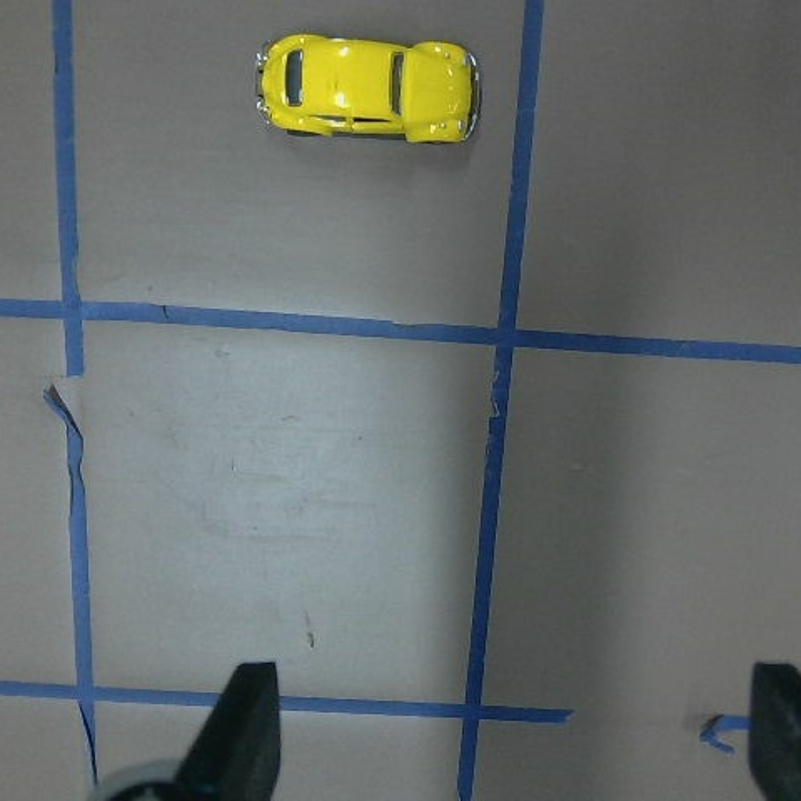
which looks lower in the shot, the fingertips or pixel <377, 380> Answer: the fingertips
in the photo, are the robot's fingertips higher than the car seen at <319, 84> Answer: no
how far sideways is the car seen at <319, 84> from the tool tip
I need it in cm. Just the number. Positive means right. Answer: -7.7
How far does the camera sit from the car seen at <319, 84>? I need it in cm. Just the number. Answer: 37.7
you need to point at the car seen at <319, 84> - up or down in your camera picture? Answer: up
